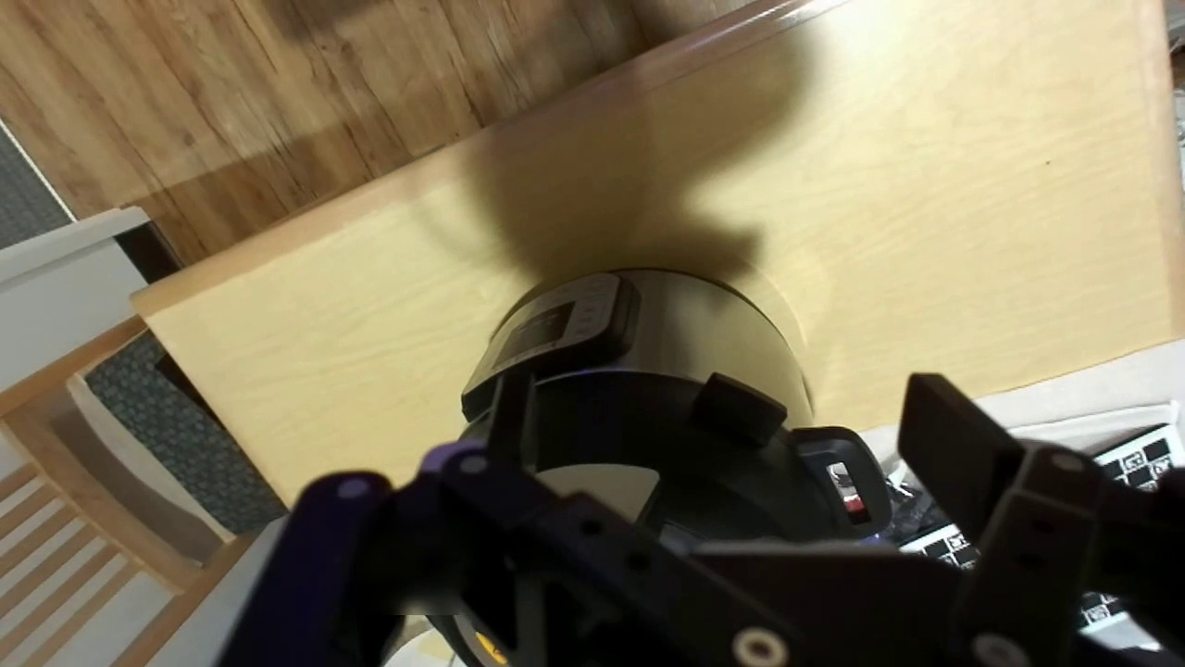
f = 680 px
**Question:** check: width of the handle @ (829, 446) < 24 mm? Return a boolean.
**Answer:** false

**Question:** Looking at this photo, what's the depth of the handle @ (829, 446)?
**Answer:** 15.5 in, roughly.

